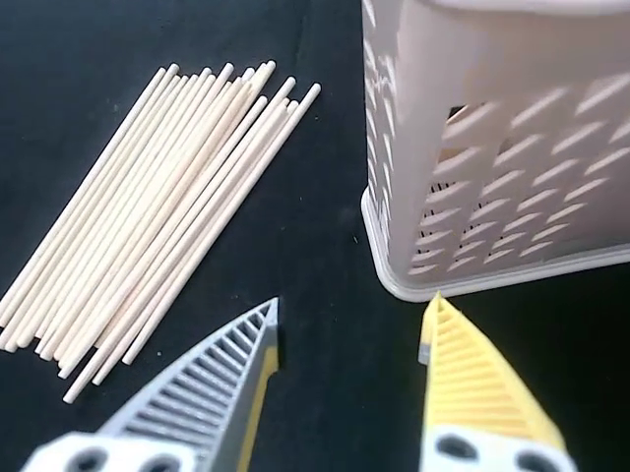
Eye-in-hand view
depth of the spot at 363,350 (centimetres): 21.0
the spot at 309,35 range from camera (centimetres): 30.6
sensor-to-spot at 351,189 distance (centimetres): 24.9
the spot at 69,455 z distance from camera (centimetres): 7.2
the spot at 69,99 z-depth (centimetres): 30.7
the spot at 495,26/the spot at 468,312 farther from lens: spot at 468,312
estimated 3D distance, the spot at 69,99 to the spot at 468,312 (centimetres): 28.7
